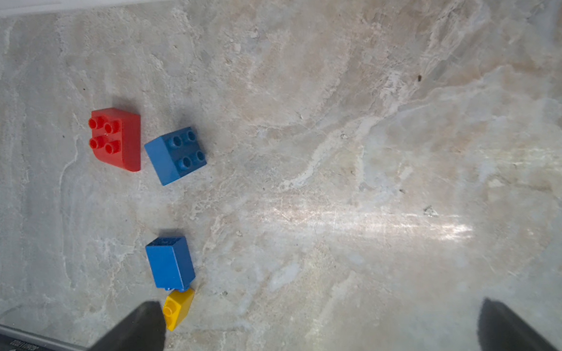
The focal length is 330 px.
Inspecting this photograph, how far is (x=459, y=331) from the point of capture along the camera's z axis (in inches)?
9.01

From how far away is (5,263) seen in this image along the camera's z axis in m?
0.446

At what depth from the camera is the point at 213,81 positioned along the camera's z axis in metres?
0.251

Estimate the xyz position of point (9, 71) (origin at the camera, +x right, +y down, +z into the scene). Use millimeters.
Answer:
(-257, -97, 343)

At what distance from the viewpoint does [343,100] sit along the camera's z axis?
0.213 meters

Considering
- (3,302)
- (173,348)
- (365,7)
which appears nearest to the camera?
(365,7)

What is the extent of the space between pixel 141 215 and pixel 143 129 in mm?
78

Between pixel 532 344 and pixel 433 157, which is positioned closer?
pixel 532 344

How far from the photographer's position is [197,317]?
33.7cm

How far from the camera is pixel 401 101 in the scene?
0.645 feet

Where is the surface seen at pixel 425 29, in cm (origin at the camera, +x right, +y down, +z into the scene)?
(8.7, -8.2, 17.7)

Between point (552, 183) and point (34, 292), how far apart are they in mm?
527

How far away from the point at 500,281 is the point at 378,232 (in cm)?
8.3

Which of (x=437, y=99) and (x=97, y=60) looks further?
(x=97, y=60)

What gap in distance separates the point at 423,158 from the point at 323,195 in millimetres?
76

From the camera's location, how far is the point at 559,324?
0.650ft

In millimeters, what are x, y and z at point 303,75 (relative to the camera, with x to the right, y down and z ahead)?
(16, -65, 219)

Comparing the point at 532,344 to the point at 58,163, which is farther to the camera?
the point at 58,163

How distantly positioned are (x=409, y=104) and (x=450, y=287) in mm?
123

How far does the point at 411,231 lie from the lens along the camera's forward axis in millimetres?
221

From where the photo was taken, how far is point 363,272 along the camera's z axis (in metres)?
0.247

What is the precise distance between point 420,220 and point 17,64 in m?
0.385

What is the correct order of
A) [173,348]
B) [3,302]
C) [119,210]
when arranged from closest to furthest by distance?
[119,210]
[173,348]
[3,302]
